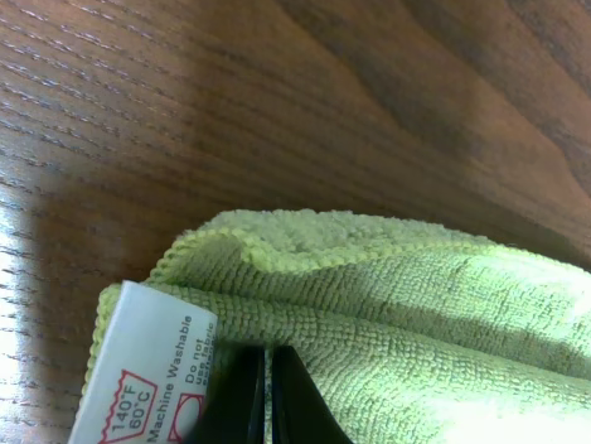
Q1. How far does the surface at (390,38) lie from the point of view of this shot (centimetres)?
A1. About 8.9 cm from the camera.

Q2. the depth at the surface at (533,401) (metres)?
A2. The depth is 0.130 m.

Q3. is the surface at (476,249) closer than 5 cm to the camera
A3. Nope.

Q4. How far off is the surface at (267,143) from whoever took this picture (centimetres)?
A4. The surface at (267,143) sits about 8.5 cm away.

